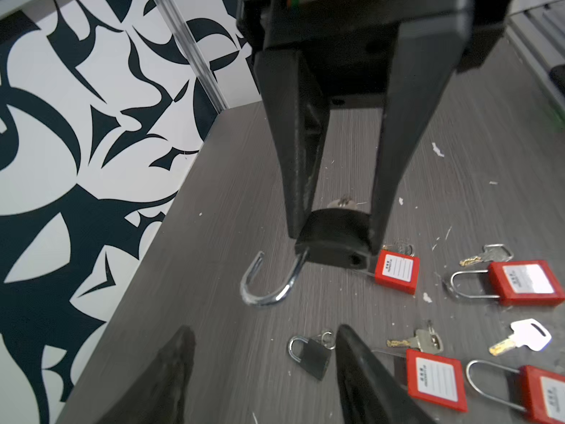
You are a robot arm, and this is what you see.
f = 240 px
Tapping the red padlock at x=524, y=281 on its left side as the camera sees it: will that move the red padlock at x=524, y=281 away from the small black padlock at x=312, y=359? Yes
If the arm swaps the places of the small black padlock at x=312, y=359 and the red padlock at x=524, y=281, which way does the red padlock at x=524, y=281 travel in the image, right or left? Left
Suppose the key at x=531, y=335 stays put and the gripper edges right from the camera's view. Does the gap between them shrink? Yes
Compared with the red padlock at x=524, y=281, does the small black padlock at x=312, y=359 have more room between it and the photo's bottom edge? No
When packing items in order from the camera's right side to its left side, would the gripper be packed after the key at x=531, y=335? Yes
